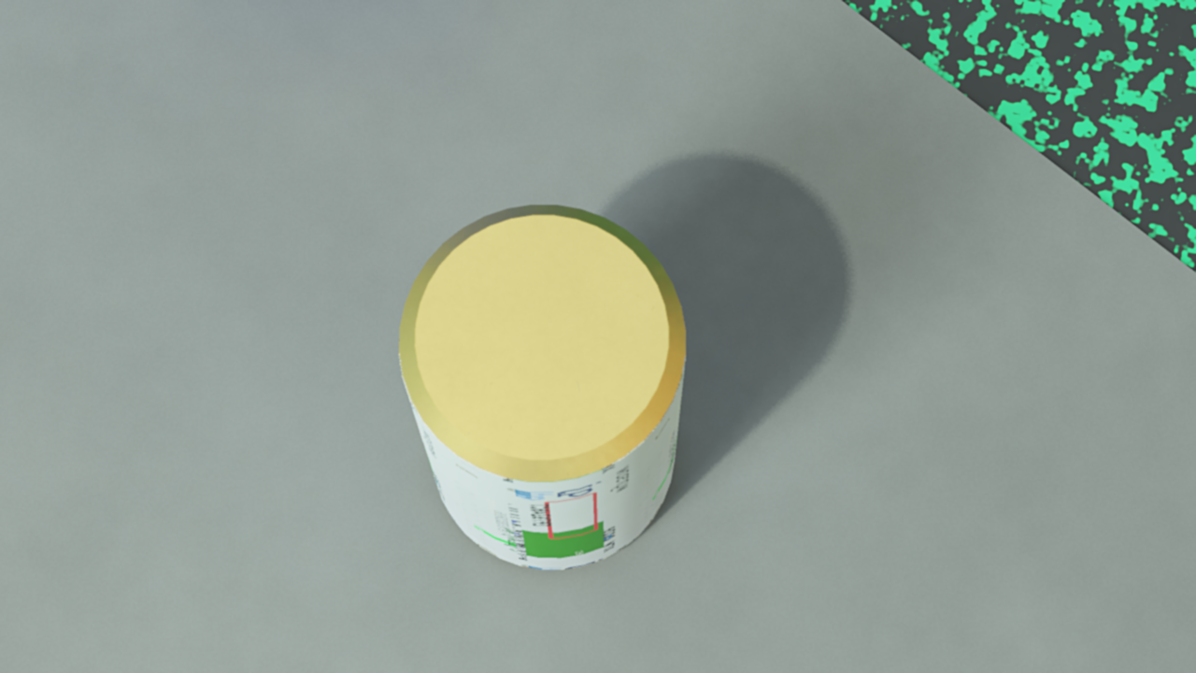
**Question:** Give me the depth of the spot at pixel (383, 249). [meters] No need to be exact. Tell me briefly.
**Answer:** Close to 0.72 m.

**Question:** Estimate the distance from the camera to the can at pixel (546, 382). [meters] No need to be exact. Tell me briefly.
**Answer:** I'd estimate 0.58 m.

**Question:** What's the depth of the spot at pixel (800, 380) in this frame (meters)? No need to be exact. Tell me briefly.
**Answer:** I'd say 0.70 m.

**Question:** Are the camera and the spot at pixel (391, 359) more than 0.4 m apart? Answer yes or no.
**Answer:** yes

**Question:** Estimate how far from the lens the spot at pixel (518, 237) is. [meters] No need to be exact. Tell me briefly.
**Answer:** That's 0.59 m.

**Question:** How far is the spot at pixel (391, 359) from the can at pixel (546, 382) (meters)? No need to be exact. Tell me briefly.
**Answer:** About 0.14 m.

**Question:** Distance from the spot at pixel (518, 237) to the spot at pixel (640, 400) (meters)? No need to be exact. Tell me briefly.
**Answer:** My estimate is 0.05 m.

